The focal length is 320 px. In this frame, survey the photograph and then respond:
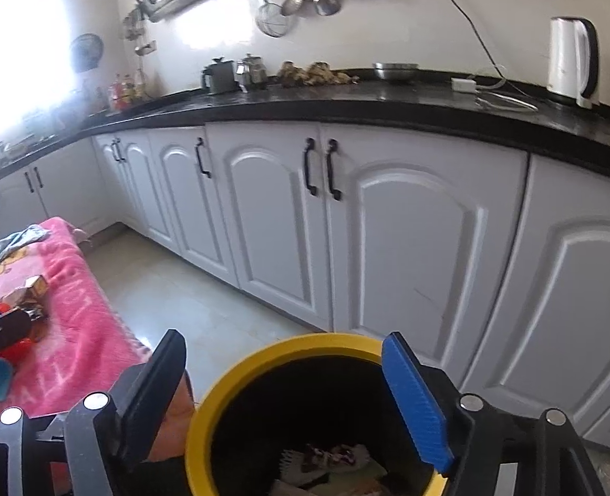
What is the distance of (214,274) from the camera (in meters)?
1.242

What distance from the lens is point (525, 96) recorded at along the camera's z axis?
24.50 inches

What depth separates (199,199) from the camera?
1.037 metres

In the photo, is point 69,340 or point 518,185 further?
point 518,185

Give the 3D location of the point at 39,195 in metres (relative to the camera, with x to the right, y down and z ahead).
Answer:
(-1.490, -0.311, 1.344)

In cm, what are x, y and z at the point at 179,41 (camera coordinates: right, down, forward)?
(-71.2, -121.8, 150.4)

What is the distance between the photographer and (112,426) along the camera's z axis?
0.198 ft

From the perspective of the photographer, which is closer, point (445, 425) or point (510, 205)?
point (445, 425)

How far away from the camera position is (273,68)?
1.244m

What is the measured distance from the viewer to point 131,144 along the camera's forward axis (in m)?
1.217

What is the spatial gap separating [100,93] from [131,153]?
1.179 metres

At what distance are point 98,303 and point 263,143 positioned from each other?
50.9cm

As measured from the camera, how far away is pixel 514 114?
0.383 meters

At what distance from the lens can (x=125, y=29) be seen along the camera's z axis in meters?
1.722

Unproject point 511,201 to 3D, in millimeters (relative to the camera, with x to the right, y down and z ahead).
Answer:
(331, -75, 436)

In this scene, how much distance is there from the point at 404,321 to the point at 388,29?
0.919 m

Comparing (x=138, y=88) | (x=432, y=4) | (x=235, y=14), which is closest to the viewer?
(x=432, y=4)

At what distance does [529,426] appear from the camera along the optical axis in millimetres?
65

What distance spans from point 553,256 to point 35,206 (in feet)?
7.051

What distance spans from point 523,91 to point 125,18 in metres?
2.519

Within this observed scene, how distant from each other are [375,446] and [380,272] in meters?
0.378

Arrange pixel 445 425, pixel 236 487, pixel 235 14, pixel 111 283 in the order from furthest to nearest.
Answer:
pixel 111 283
pixel 235 14
pixel 236 487
pixel 445 425

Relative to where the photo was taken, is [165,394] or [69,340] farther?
[69,340]
